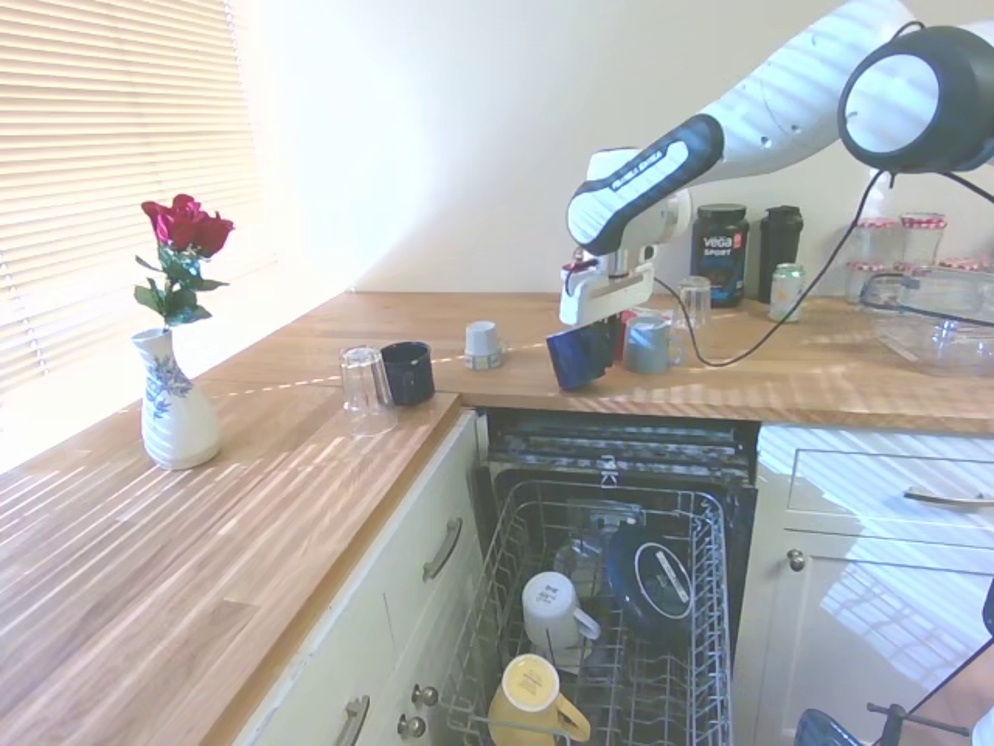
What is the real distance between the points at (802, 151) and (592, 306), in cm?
38.2
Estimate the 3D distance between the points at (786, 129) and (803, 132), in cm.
1.6
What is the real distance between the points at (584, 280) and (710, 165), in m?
0.29
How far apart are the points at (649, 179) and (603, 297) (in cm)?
27.3
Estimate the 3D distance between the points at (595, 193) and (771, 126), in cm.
22.4
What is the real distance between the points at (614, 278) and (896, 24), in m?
0.48
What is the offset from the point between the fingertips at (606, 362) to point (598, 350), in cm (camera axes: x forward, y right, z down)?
-1.7, -1.6, -2.1
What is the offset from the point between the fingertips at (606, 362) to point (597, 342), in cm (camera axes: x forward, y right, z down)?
-2.4, -2.0, -3.3
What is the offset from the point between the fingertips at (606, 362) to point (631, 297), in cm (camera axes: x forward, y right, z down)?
-4.0, 3.4, -10.7
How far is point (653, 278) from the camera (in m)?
1.03
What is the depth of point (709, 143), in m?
0.65
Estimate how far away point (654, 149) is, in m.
0.70
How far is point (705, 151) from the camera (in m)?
0.65
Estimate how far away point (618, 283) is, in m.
0.98
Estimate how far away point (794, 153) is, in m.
0.63
